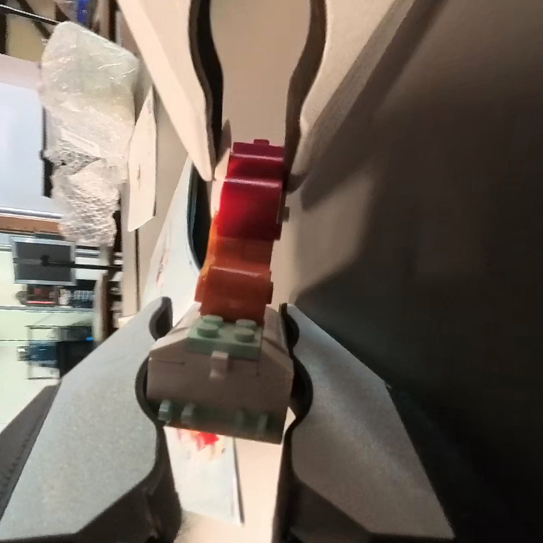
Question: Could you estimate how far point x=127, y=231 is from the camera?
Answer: 61.4 centimeters.

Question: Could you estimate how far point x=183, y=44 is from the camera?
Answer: 9.0 centimeters.

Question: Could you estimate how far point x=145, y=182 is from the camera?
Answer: 46.4 centimeters.

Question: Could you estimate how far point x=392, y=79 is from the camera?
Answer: 12.3 centimeters.

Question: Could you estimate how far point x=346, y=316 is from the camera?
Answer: 12.7 centimeters.

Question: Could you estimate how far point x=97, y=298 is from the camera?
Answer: 230.6 centimeters.

